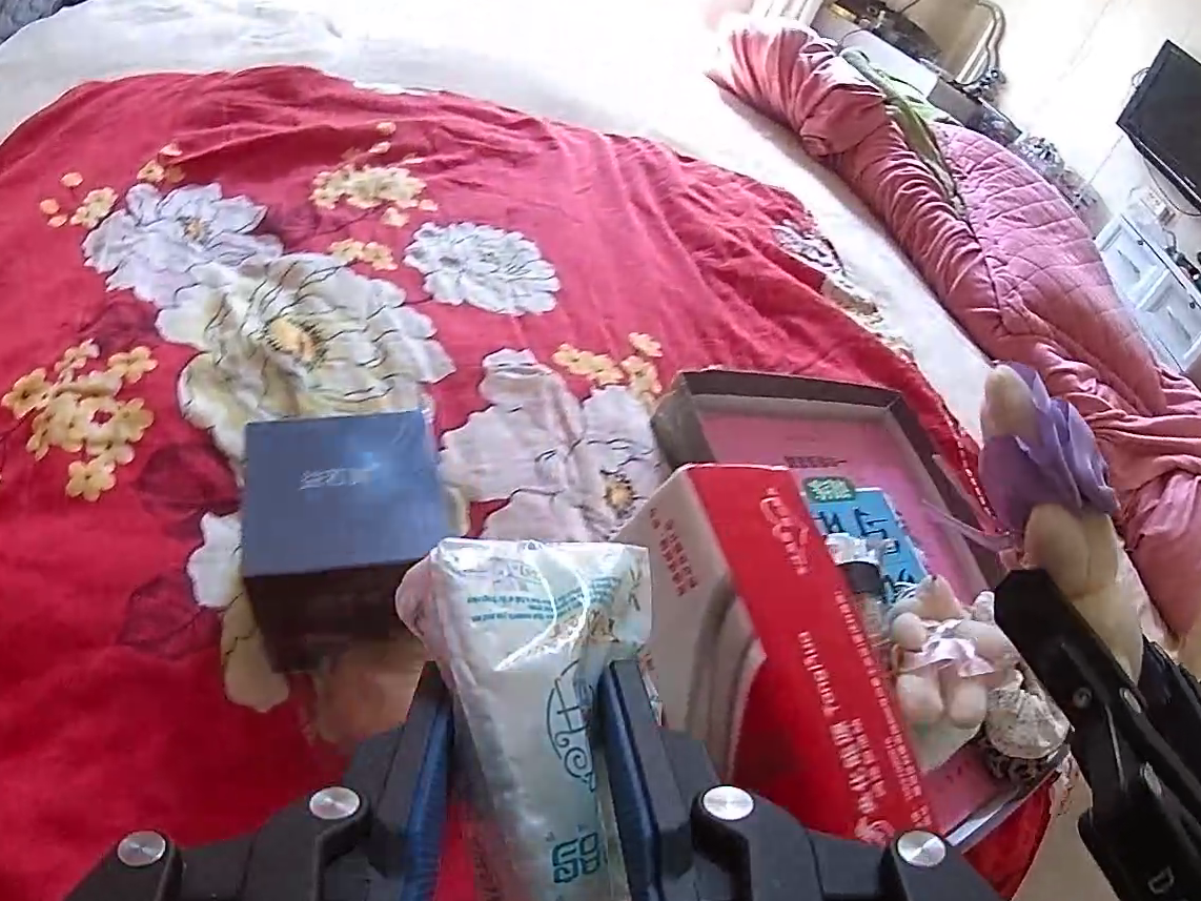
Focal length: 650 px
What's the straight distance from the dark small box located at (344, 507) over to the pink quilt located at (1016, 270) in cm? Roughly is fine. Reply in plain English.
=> 93 cm
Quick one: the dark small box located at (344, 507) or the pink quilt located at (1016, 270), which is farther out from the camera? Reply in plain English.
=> The pink quilt sits farther back.
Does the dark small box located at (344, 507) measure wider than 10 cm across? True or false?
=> False.
